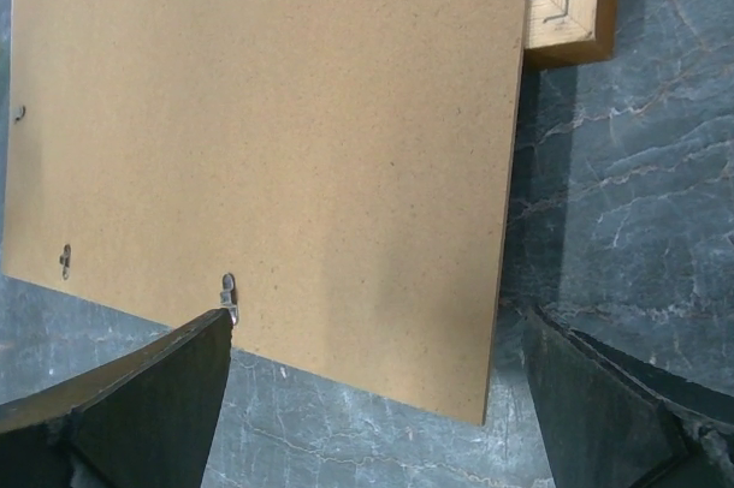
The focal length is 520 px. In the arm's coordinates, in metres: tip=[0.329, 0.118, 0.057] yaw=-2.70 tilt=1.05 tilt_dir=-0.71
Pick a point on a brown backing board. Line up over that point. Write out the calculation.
Brown backing board: pixel (261, 137)
Where the gripper would land: (420, 313)
Error right in the picture ≈ -0.081 m
Error up in the picture ≈ 0.072 m
Picture right, in the arm's axes = (cos(yaw), sin(yaw)) = (cos(-2.70), sin(-2.70)) = (-0.904, -0.427)
Picture up, in the arm's axes = (-sin(yaw), cos(yaw)) = (0.427, -0.904)
Move = error right × picture right + error up × picture up = -0.081 × (-0.904, -0.427) + 0.072 × (0.427, -0.904) = (0.104, -0.031) m
Goal = tip + move = (0.329, 0.118) + (0.104, -0.031) = (0.433, 0.087) m
Distance to move = √(0.104² + (-0.031)²) = 0.109 m
Already lined up (within 0.02 m)? 0.109 ≥ 0.02, so no
